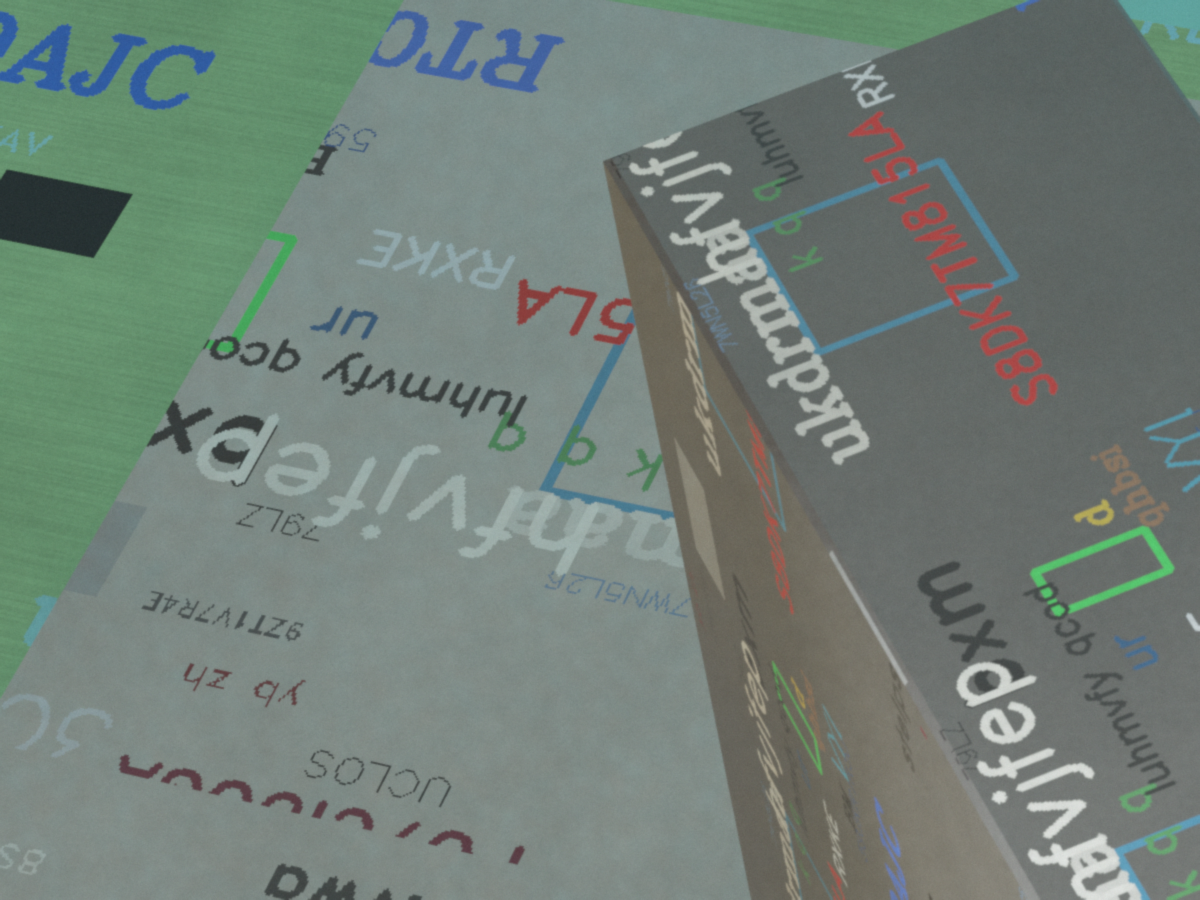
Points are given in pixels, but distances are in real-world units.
The direct distance between the spot at pixel (268,121) and the spot at pixel (661,592) works out to 13.5 centimeters.
Seen from the camera, the spot at pixel (352,551) lies at a depth of 77.5 centimeters.
The depth at the spot at pixel (1067,705) is 49.3 centimeters.
From where the picture was taken, the spot at pixel (661,592) is about 76.1 centimeters away.
From the camera's viewpoint, the farther of the spot at pixel (211,849) and the spot at pixel (268,121) is the spot at pixel (268,121).
As far as I can tell, the spot at pixel (120,571) is 77.9 centimeters from the camera.
A straight line from the spot at pixel (410,170) to the spot at pixel (1067,705) would be 34.8 centimeters long.
